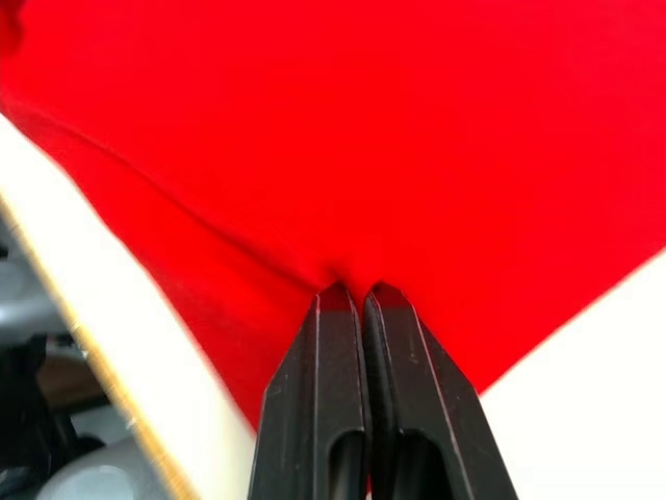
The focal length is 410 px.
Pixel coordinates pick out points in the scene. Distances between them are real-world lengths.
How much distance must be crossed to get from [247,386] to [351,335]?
1.88 inches

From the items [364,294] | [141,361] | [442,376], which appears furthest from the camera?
[141,361]

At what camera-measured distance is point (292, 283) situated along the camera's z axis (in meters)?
0.104

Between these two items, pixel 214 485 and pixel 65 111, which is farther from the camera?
pixel 65 111

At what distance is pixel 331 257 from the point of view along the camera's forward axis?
10.3 cm

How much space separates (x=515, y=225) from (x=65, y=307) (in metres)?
0.157

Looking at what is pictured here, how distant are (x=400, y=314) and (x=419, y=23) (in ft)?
0.388

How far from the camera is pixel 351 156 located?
0.395 feet

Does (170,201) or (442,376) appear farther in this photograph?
(170,201)

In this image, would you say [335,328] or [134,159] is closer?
[335,328]

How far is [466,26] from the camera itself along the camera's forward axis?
0.143 m

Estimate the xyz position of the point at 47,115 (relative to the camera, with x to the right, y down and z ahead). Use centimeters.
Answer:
(-12.0, -5.5, 16.8)

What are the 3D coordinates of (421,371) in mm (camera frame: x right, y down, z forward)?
(13, 19, 64)

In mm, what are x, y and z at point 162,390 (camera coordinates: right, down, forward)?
(-53, 44, 124)

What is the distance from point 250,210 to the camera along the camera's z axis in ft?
0.394

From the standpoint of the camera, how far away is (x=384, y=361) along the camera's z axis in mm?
65

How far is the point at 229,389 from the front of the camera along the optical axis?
11.1 centimetres

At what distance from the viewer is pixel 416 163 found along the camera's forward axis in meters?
0.118

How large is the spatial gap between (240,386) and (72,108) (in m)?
0.140

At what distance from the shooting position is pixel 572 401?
4.16 inches

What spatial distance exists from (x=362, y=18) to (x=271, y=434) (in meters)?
0.146

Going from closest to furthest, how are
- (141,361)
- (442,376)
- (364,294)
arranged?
(442,376) < (364,294) < (141,361)

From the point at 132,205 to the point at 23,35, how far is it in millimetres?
131
